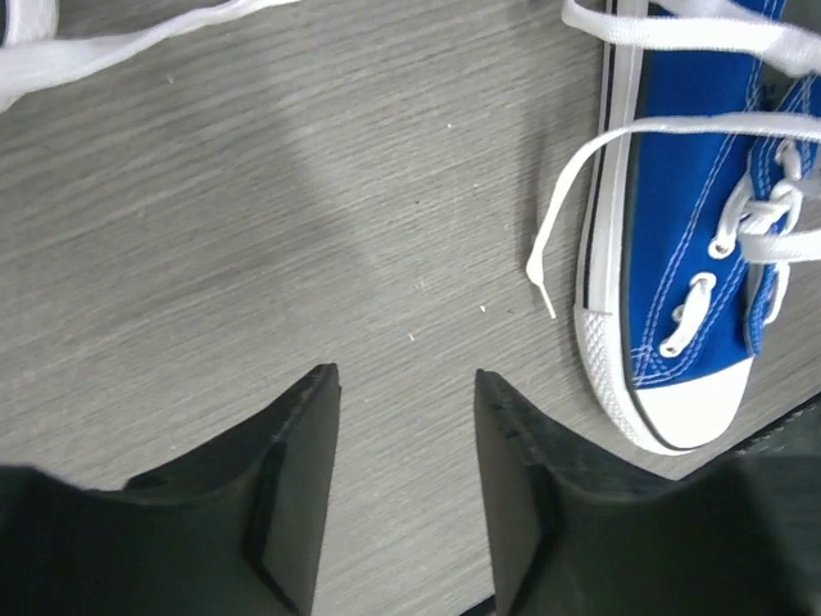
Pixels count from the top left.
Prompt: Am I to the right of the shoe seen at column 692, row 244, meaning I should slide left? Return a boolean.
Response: False

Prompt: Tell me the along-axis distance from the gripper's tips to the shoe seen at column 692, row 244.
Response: 7.7 cm.

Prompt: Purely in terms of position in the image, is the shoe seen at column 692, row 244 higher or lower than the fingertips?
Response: Higher.

